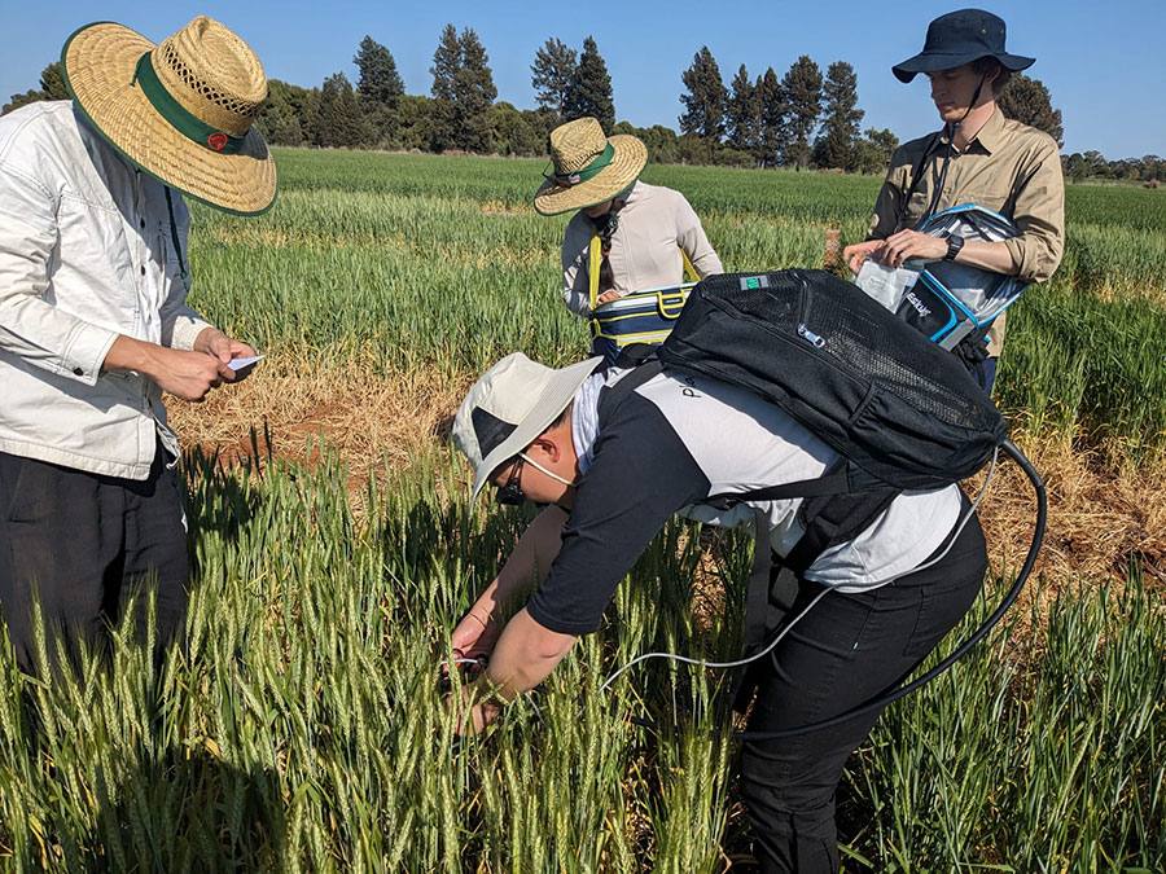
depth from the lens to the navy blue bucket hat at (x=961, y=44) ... 255 cm
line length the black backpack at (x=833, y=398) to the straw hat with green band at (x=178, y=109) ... 127 cm
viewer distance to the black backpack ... 153 cm
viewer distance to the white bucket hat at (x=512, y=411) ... 170 cm
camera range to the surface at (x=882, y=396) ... 152 cm
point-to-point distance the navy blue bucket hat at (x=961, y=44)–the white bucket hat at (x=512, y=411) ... 160 cm
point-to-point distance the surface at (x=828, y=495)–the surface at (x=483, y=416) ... 55 cm
